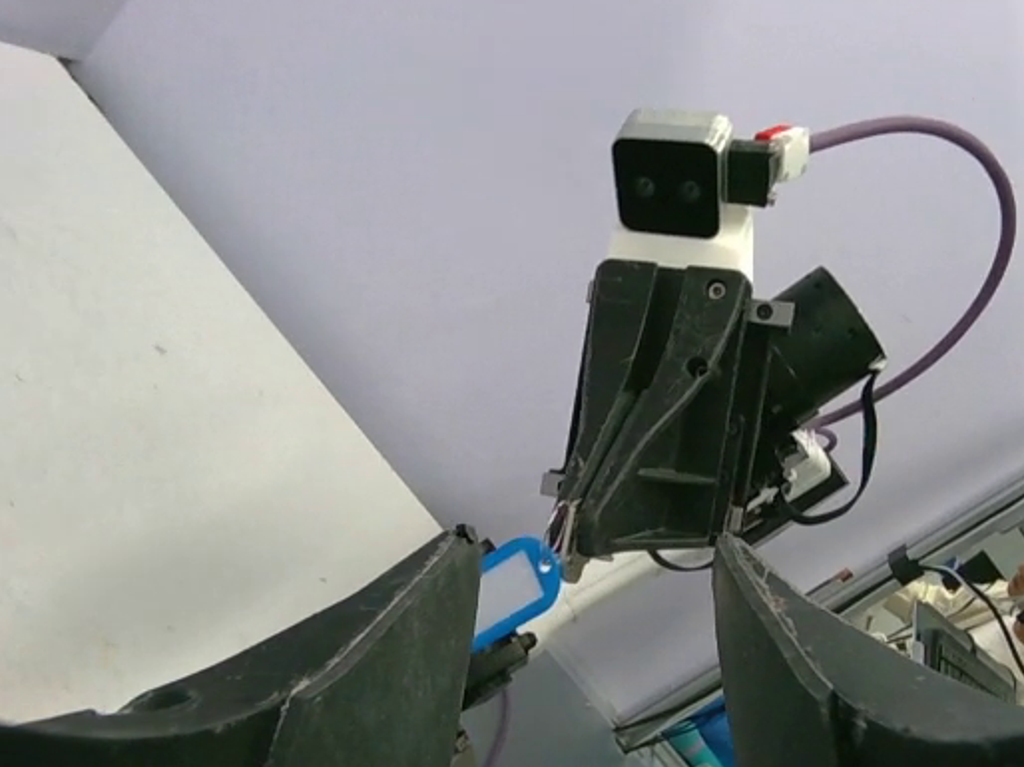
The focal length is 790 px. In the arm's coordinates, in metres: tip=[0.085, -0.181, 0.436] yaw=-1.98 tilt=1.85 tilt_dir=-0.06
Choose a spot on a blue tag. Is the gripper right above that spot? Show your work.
Blue tag: pixel (522, 570)
Spot straight below the gripper: below the image
Gap right in the image ≈ 0.018 m
Gap up in the image ≈ 0.055 m
Image right, in the arm's axes = (cos(yaw), sin(yaw)) = (cos(-1.98), sin(-1.98)) = (-0.398, -0.917)
Image up, in the arm's axes = (-sin(yaw), cos(yaw)) = (0.917, -0.398)
Move = gap right · image right + gap up · image up = 0.018 · (-0.398, -0.917) + 0.055 · (0.917, -0.398) = (0.043, -0.038) m
Target = tip + move = (0.085, -0.181) + (0.043, -0.038) = (0.128, -0.219) m
Length of the move = √(0.043² + (-0.038)²) = 0.057 m
Lined up (within 0.02 m)? 0.057 ≥ 0.02, so no
